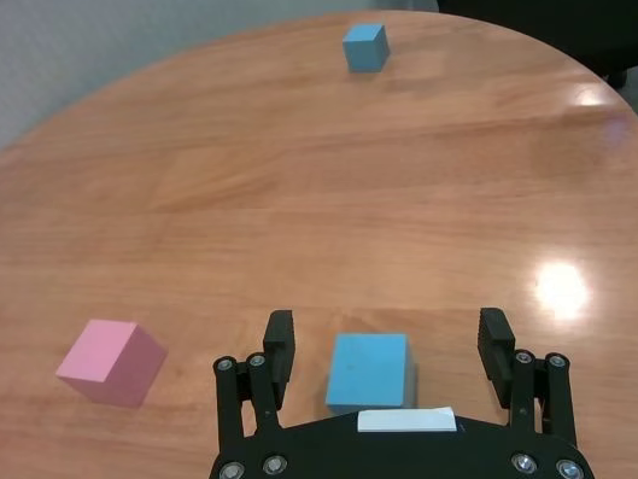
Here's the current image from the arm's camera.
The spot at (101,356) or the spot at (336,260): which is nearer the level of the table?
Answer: The spot at (336,260)
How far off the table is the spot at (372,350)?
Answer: About 3.3 centimetres
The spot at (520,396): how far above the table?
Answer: About 6.8 centimetres
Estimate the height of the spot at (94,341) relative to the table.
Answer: About 3.1 centimetres
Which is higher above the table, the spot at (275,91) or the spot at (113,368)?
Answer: The spot at (113,368)
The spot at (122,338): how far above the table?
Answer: About 3.1 centimetres
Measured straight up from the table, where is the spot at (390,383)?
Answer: About 3.4 centimetres
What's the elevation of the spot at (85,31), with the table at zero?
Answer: About 4.8 centimetres
